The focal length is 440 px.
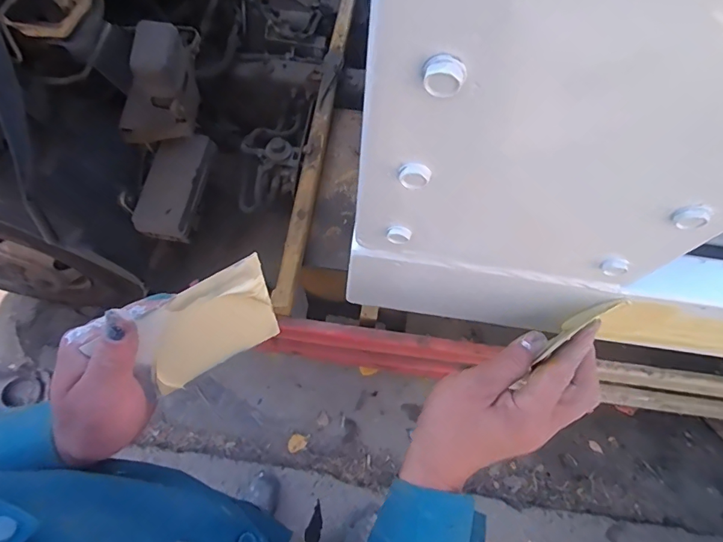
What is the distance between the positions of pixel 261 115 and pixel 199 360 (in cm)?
109.7

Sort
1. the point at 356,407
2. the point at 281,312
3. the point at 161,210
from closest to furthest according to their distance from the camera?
the point at 281,312 < the point at 161,210 < the point at 356,407

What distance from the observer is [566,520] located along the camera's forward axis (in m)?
1.35

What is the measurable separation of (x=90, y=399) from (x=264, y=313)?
0.414ft

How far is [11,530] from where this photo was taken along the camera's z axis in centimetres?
22.6

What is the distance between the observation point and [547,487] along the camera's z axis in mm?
1434

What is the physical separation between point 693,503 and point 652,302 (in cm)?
152.6

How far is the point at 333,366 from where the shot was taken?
1535mm

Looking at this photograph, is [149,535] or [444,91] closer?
[444,91]

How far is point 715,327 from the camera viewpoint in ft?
1.15

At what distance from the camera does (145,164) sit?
1130mm

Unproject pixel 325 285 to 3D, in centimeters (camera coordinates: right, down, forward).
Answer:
(-10.1, 4.0, 124.8)

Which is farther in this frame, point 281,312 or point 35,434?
point 281,312

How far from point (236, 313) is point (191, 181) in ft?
2.88

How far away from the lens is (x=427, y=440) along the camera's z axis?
348mm

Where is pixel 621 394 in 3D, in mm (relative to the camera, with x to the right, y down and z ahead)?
(684, 326, 1166)

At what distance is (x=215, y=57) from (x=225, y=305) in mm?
1116

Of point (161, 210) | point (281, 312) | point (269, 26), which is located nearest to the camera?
point (281, 312)

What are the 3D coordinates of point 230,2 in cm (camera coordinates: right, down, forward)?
(-35.5, -72.9, 120.3)

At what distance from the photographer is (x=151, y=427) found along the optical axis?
1.48 metres

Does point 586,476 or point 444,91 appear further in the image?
point 586,476

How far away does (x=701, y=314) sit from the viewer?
0.33 meters

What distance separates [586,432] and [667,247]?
60.48 inches
